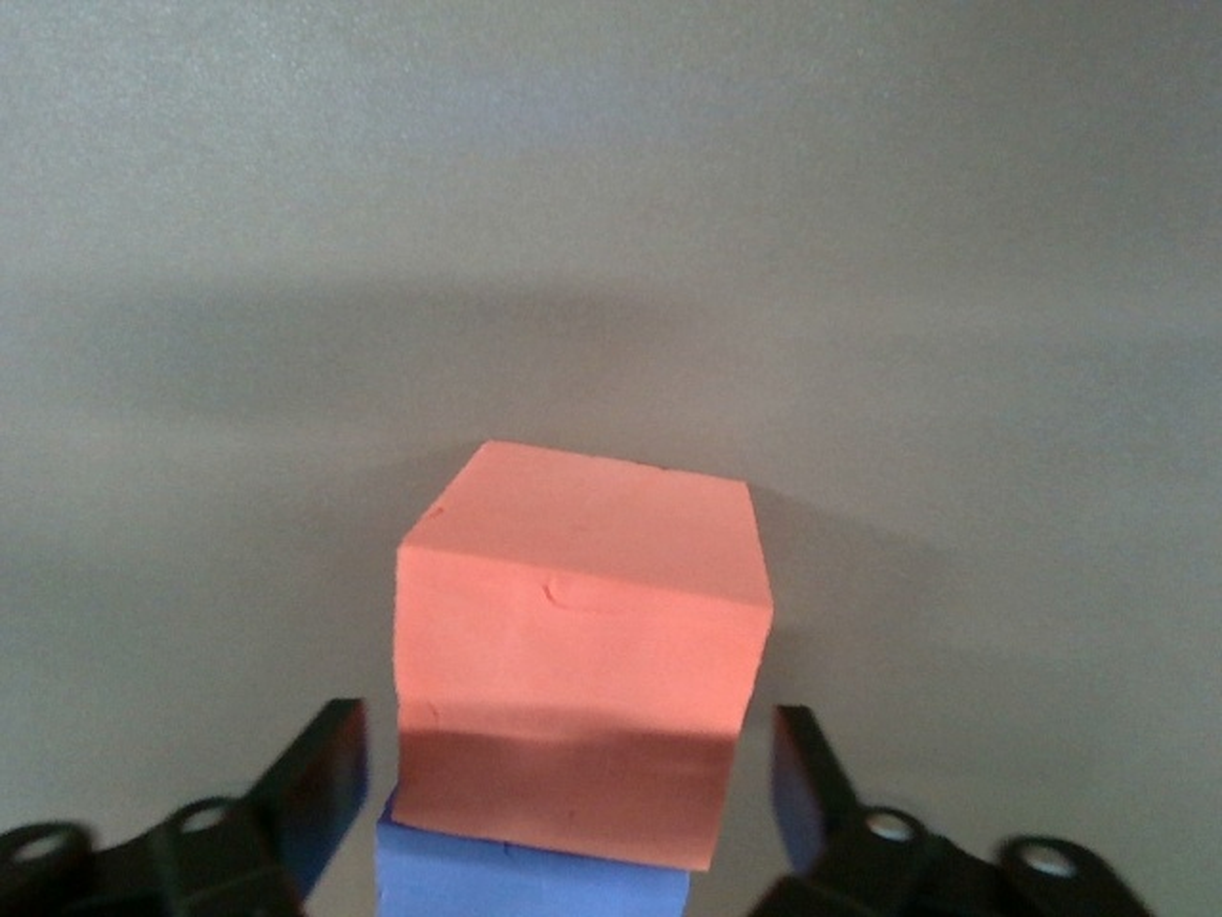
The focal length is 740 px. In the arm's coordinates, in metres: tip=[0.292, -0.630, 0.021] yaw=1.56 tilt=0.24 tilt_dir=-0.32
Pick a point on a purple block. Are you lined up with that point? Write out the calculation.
Purple block: pixel (518, 883)
Going straight down, the gripper lands at: (570, 746)
Error right in the picture: about -0.006 m
Error up in the picture: about -0.006 m
Picture right, in the arm's axes = (cos(yaw), sin(yaw)) = (cos(1.56), sin(1.56)) = (0.011, 1.000)
Picture up, in the arm's axes = (-sin(yaw), cos(yaw)) = (-1.000, 0.011)
Move = error right * picture right + error up * picture up = -0.006 * (0.011, 1.000) + (-0.006) * (-1.000, 0.011) = (0.006, -0.006) m
New position = tip + move = (0.292, -0.630) + (0.006, -0.006) = (0.298, -0.636) m
Length of the move = sqrt(0.006^2 + (-0.006)^2) = 0.008 m
Lined up (within 0.02 m)? 0.008 < 0.02, so yes
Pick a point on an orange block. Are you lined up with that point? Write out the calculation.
Orange block: pixel (573, 652)
Going straight down, the gripper lands at: (570, 746)
Error right in the picture: about 0.007 m
Error up in the picture: about 0.043 m
Picture right, in the arm's axes = (cos(yaw), sin(yaw)) = (cos(1.56), sin(1.56)) = (0.011, 1.000)
Picture up, in the arm's axes = (-sin(yaw), cos(yaw)) = (-1.000, 0.011)
Move = error right * picture right + error up * picture up = 0.007 * (0.011, 1.000) + 0.043 * (-1.000, 0.011) = (-0.043, 0.007) m
New position = tip + move = (0.292, -0.630) + (-0.043, 0.007) = (0.249, -0.623) m
Length of the move = sqrt((-0.043)^2 + 0.007^2) = 0.044 m
Lined up (within 0.02 m)? 0.044 >= 0.02, so no
